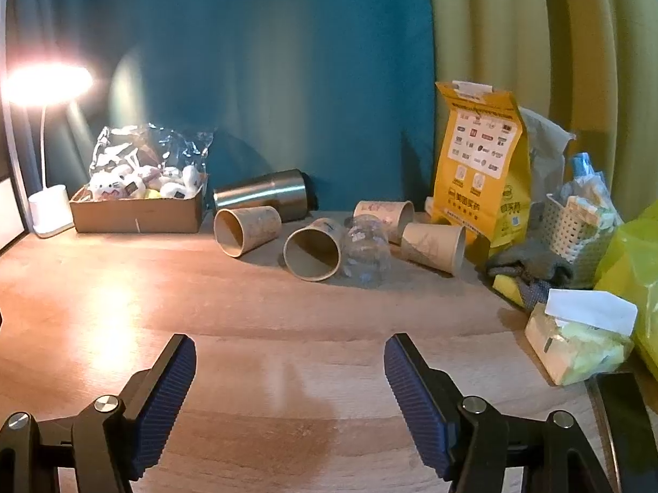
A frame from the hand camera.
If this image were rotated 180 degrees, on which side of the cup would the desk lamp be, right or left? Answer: right
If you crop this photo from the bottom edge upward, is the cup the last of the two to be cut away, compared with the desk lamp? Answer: no
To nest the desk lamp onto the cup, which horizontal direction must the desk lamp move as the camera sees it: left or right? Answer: right
